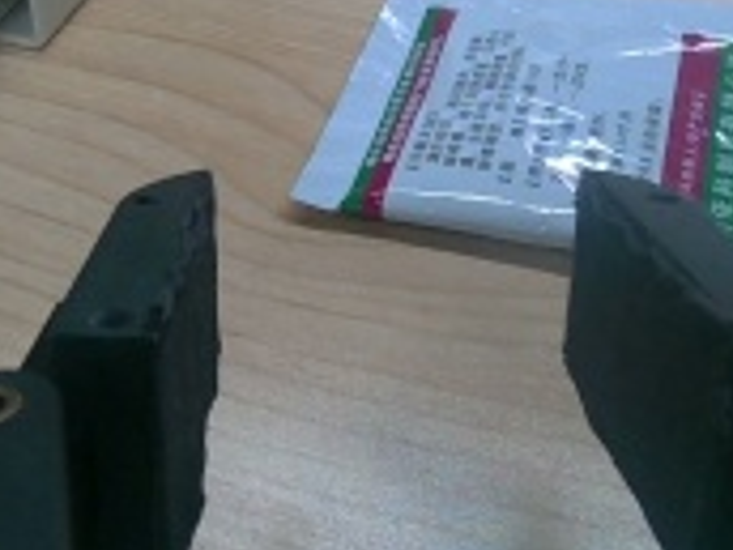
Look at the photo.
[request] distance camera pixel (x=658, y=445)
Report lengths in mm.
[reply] Depth: 85 mm.
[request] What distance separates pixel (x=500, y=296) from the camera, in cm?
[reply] Close to 15.6 cm.
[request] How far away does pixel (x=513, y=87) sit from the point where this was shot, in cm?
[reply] That's 17.2 cm.
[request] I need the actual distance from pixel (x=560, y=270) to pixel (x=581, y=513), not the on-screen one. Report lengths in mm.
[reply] Roughly 41 mm in a straight line.
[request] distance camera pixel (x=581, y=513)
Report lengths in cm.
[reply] Around 13.6 cm.
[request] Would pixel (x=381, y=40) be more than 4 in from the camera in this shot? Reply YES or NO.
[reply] YES
